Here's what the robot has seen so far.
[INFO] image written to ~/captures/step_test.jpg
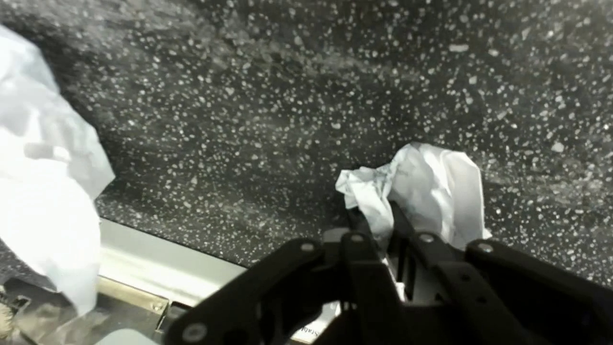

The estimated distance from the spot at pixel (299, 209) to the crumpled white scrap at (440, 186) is 7.8 cm.
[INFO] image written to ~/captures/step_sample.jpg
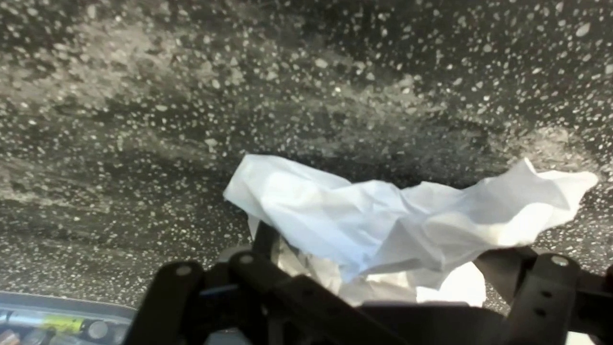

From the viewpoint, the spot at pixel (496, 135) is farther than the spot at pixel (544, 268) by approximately 3.4 cm.
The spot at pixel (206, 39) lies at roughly 11.9 cm from the camera.
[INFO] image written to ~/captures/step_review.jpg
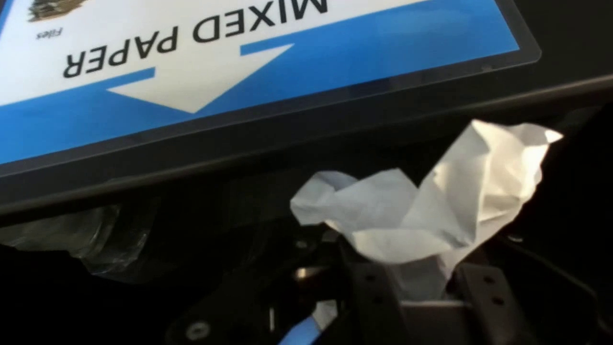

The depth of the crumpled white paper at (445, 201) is 12.1 cm.
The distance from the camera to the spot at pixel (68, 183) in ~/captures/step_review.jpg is 16.3 cm.
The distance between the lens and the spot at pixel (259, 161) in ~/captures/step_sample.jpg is 15.2 cm.
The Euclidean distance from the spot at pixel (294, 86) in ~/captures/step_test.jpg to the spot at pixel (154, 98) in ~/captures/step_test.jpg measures 6.9 cm.
